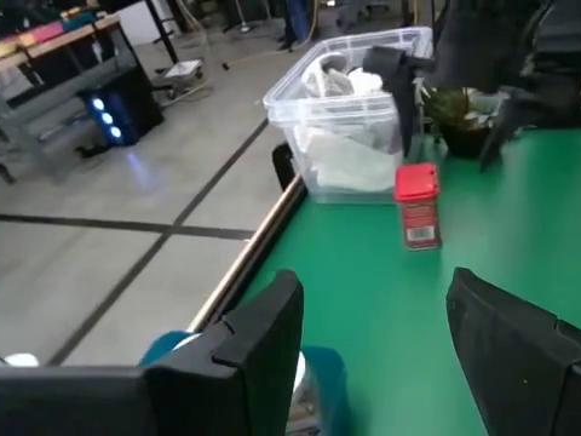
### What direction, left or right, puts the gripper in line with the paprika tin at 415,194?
Right

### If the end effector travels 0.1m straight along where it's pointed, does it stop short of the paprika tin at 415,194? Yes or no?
Yes

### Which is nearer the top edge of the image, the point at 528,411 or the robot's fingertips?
The robot's fingertips

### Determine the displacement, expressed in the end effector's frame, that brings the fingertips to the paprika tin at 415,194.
0.075m right; 0.065m down; 0.327m forward

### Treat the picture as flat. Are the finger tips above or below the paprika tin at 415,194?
Below

